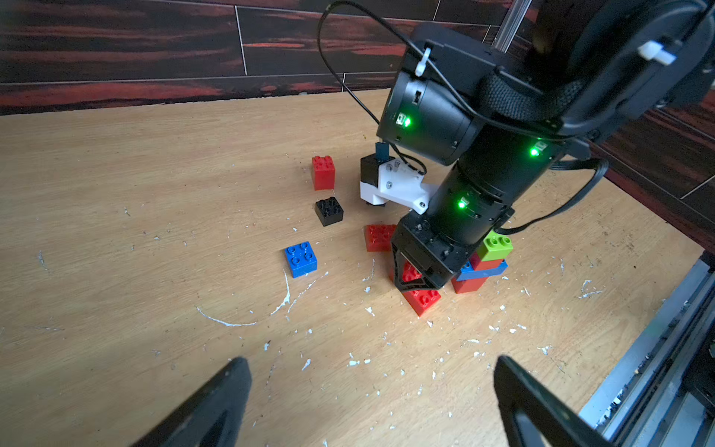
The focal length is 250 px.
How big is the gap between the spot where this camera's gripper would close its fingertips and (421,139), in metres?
0.143

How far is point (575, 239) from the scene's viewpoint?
0.456m

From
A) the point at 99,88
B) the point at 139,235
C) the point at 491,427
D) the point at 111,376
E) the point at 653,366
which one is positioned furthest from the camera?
the point at 99,88

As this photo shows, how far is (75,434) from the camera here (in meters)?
0.201

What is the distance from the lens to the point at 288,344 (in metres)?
0.267

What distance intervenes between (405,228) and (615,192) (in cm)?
64.6

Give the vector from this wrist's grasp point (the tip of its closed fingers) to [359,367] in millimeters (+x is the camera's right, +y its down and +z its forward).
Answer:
(-6, 91, 171)

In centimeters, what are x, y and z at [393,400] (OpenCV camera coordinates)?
(2.9, 16.7, 25.4)

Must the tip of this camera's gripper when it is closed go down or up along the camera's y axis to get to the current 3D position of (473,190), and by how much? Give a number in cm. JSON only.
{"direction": "up", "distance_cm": 7.6}

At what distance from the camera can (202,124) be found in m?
0.455

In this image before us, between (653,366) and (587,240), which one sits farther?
(587,240)

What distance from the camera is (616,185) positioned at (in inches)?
24.08

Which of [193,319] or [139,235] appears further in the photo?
[139,235]

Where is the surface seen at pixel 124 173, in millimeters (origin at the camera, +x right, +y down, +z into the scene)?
(-347, -70, 361)

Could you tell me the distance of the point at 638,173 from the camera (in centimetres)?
57.3

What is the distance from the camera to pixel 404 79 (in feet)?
0.537

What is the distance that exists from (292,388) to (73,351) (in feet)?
0.669

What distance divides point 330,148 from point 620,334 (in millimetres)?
528

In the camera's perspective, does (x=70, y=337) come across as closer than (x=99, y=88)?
Yes

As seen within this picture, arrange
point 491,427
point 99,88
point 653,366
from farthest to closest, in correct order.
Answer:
point 99,88, point 653,366, point 491,427

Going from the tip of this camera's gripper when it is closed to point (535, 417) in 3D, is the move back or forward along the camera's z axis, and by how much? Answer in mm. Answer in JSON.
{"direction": "back", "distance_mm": 26}

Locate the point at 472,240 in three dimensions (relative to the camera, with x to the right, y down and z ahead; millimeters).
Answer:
(96, 13, 224)

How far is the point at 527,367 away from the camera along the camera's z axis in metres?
0.299

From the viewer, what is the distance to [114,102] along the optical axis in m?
0.447

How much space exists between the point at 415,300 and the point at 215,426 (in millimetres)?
253

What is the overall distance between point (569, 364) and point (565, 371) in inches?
0.51

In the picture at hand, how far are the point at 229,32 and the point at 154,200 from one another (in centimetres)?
31.9
